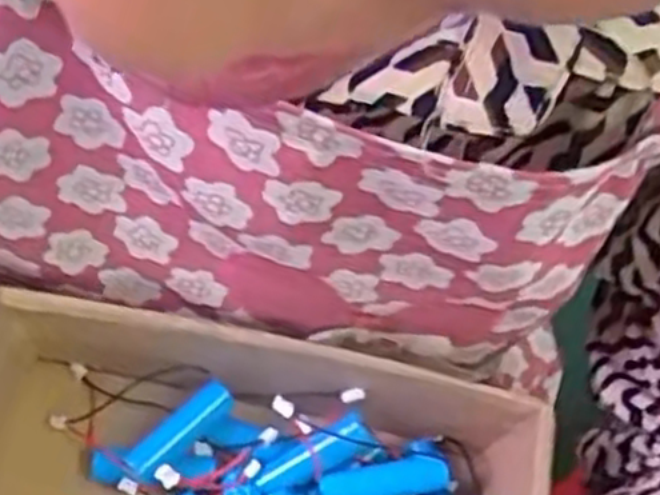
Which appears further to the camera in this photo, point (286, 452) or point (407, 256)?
point (286, 452)

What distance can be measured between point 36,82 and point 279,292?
4.38 inches

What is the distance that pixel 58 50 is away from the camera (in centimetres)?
25.8

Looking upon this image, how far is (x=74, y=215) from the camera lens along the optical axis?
1.033 feet

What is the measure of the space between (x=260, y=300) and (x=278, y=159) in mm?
92

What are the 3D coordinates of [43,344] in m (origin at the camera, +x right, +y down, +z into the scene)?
(-0.116, 0.039, 0.362)

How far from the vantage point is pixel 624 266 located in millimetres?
327

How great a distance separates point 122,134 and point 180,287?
74 mm

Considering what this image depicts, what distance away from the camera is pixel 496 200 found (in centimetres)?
25.3

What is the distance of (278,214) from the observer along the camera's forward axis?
276 millimetres

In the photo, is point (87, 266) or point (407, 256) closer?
point (407, 256)

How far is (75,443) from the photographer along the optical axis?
36.6cm

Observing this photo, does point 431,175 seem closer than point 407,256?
Yes

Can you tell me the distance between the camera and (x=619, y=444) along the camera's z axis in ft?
1.222

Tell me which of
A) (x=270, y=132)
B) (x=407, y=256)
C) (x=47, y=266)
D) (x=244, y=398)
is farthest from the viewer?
(x=244, y=398)

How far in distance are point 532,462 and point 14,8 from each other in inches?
8.96

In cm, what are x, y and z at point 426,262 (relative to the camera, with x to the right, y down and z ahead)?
(3.0, 0.5, 29.9)

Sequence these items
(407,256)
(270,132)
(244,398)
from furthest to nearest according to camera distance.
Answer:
(244,398) > (407,256) > (270,132)

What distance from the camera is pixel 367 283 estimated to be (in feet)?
1.026

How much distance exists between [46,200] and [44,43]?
0.066 meters

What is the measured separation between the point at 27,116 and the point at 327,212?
9.5 cm

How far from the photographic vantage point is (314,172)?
255 millimetres

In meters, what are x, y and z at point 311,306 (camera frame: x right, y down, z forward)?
(-0.007, 0.021, 0.327)
